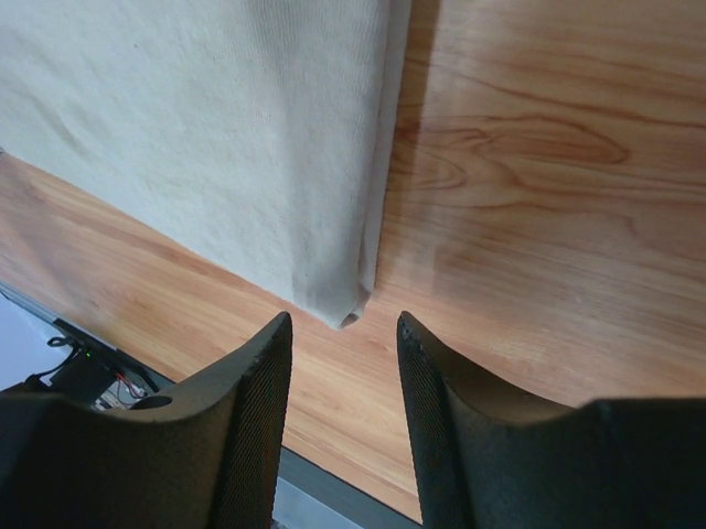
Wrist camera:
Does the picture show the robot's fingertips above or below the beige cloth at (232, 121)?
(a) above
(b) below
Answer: b
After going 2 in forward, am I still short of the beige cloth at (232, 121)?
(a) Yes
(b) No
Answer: b
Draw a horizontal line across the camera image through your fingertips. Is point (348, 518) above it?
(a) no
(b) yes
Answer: a
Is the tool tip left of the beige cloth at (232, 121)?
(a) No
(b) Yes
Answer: a
